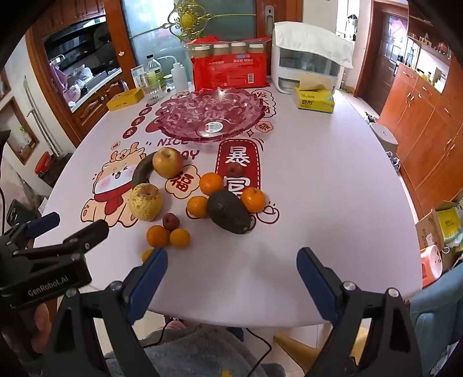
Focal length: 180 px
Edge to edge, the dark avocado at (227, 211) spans 2.1 inches.
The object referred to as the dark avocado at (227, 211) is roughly 3.1 inches long.
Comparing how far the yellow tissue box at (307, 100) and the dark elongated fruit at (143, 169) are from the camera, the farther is the yellow tissue box.
